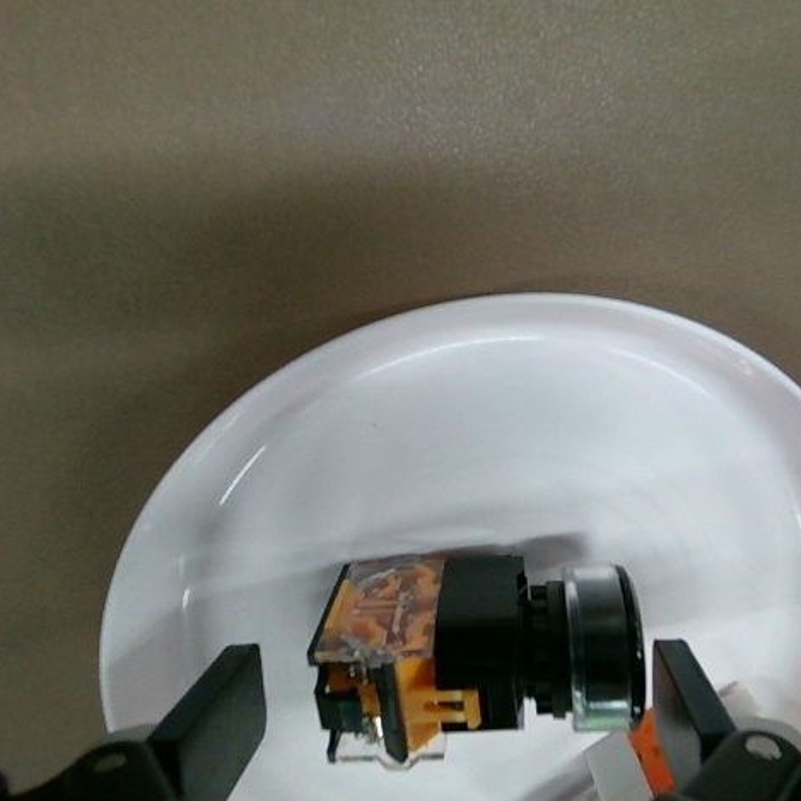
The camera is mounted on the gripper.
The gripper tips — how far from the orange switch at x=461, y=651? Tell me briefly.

It's 3.5cm.

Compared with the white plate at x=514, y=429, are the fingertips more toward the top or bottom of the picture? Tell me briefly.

The fingertips are nearer the bottom of the picture than the white plate at x=514, y=429.

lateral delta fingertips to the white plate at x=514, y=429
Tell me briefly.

From here, 1.4cm to the right.

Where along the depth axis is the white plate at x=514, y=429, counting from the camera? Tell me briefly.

15.1cm from the camera.

